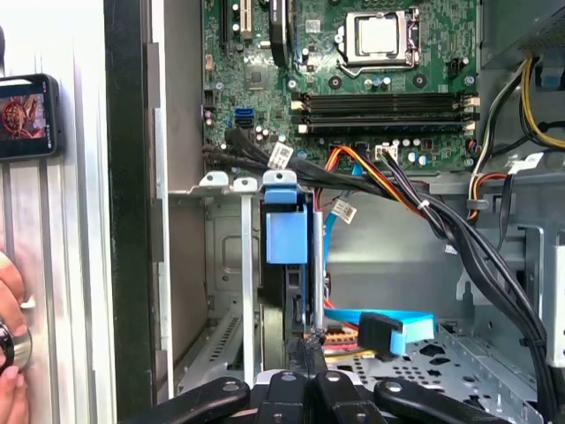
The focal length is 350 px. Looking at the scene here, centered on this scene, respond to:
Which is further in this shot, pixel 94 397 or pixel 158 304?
pixel 94 397

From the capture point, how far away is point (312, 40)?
31.4 cm

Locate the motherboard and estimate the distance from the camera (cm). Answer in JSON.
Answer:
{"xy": [371, 88], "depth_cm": 31.2}

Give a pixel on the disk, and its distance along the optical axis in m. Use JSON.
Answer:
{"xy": [296, 296], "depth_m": 0.188}

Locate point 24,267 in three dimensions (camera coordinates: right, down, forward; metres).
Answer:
(-0.264, 0.052, 0.353)

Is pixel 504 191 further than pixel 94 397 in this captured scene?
No

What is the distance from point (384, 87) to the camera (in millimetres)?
310

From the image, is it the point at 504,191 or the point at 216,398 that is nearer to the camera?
the point at 216,398

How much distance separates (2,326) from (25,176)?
0.149 metres

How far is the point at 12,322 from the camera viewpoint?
1.103ft

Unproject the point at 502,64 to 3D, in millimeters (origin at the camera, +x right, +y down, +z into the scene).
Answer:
(196, -134, 307)

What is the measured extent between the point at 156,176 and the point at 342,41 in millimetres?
227

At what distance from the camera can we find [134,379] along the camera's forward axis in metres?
0.170

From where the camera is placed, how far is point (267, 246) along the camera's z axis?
182 mm

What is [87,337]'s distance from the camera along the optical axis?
35.3 cm

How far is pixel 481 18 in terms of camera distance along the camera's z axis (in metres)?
0.310

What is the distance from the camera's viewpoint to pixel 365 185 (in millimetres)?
260

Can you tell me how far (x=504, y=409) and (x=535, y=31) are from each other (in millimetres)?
258

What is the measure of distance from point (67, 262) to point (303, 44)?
31.3cm

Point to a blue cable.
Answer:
(388, 328)
